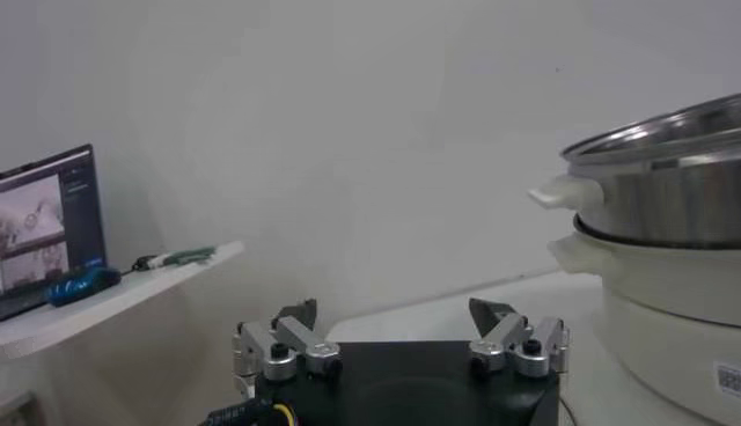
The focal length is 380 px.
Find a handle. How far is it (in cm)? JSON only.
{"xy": [570, 192], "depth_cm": 31.6}
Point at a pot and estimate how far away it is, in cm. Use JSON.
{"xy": [650, 185], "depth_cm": 26.1}
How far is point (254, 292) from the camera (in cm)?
78.9
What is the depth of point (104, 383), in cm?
90.6
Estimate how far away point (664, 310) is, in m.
0.284
